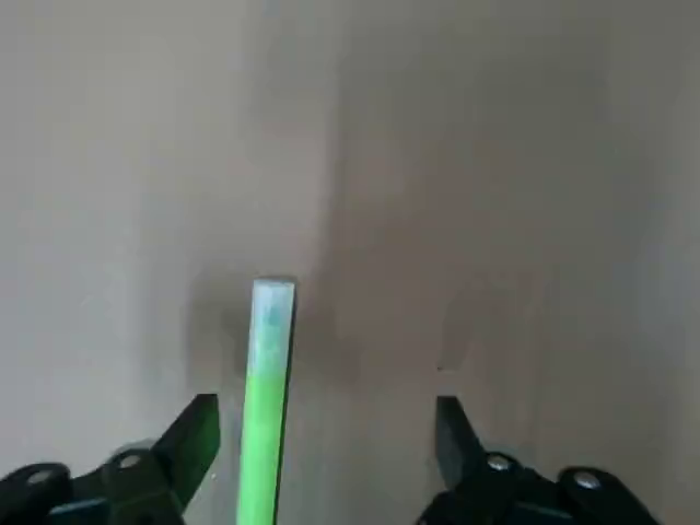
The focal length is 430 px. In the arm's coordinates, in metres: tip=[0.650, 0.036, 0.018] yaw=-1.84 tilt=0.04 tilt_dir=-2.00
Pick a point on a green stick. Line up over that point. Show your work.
Green stick: at (265, 399)
Going straight down, the gripper lands at: (330, 393)
Gap right in the image ≈ -0.024 m
Gap up in the image ≈ 0.003 m
Image right, in the arm's axes = (cos(yaw), sin(yaw)) = (cos(-1.84), sin(-1.84)) = (-0.266, -0.964)
Image up, in the arm's axes = (-sin(yaw), cos(yaw)) = (0.964, -0.266)
Move = gap right · image right + gap up · image up = -0.024 · (-0.266, -0.964) + 0.003 · (0.964, -0.266) = (0.009, 0.022) m
Goal = tip + move = (0.650, 0.036) + (0.009, 0.022) = (0.659, 0.058) m
Distance to move = √(0.009² + 0.022²) = 0.024 m
Lined up before the move (within 0.02 m)? 0.024 ≥ 0.02, so no
